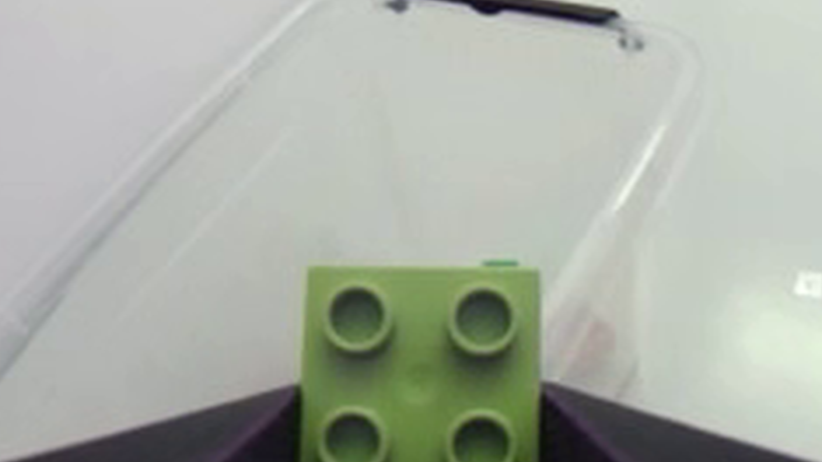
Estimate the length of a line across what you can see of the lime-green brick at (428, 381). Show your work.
True size ~ 3.1 cm
Edges: (299, 381), (540, 381)
Size in pixels = 540 - 299 = 241 px
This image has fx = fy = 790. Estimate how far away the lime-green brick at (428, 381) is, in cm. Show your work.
Depth = focal length * true size / size in pixels = 790 * 3.1 / 241 = 10.2 cm
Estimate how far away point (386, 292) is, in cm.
10.3
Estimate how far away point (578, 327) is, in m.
0.214
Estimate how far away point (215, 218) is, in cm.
33.3
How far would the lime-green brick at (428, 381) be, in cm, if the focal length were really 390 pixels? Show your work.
Depth = focal length * true size / size in pixels = 390 * 3.1 / 241 = 5.0 cm
